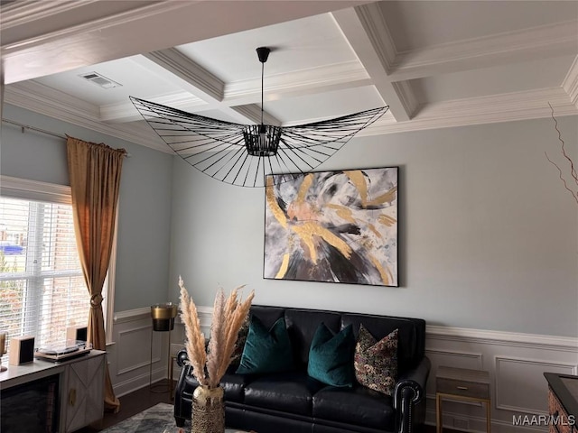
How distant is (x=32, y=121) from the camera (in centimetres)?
349

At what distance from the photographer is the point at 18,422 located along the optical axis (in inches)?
116

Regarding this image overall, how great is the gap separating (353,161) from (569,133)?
1.80 m

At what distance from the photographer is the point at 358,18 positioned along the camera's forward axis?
2.14 meters

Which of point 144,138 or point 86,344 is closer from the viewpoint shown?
point 86,344

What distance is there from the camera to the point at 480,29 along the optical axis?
2.45 metres

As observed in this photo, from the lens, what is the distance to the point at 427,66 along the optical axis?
8.94ft

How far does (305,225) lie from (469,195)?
1534 mm

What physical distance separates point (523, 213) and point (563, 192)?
1.08ft

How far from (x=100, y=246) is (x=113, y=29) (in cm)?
285

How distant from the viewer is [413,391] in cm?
293

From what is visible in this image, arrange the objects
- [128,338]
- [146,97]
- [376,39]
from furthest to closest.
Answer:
[128,338] → [146,97] → [376,39]

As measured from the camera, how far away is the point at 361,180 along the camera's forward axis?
4.10 m

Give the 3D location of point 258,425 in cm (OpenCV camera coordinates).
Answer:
(-23, 162, 333)

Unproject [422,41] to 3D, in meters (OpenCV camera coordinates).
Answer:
(0.81, -1.06, 2.60)

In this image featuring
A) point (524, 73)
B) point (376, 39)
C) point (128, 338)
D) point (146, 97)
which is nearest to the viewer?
point (376, 39)

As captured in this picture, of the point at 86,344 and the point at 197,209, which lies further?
the point at 197,209

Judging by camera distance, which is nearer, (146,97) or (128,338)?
(146,97)

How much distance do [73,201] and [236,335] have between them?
7.65ft

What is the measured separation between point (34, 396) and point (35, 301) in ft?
2.79

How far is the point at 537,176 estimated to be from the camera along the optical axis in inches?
139

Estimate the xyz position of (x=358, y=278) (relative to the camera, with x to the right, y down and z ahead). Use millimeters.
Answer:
(651, 583, 4043)

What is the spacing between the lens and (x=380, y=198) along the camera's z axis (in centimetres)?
400
